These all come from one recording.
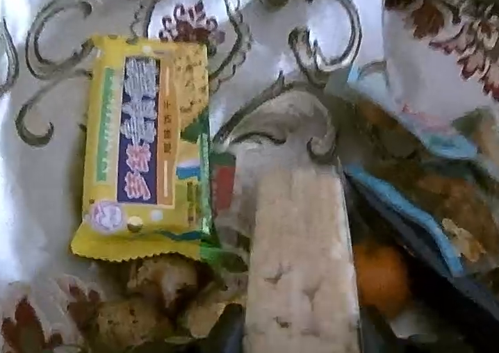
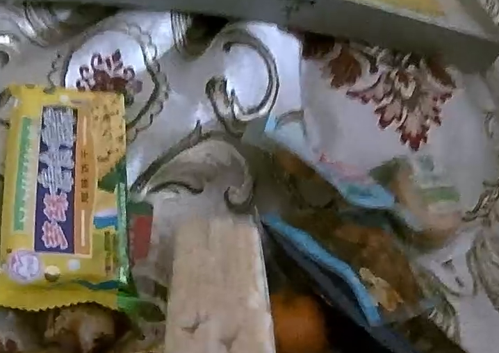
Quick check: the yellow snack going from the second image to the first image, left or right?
Right.

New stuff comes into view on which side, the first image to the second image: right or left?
Right.

